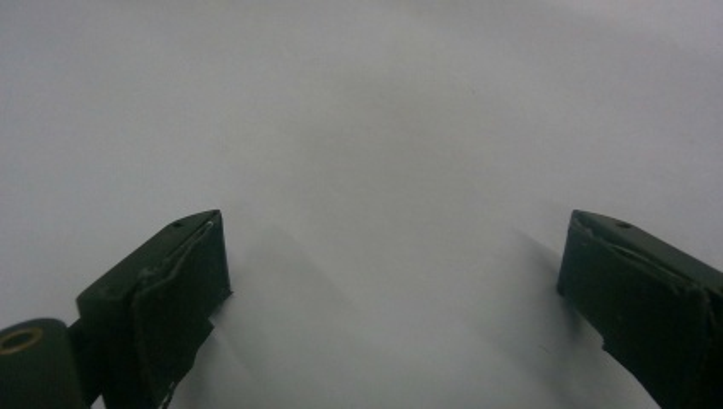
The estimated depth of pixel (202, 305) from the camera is 75 mm.
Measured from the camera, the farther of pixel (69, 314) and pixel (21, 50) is pixel (21, 50).
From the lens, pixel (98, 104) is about 131 mm away.
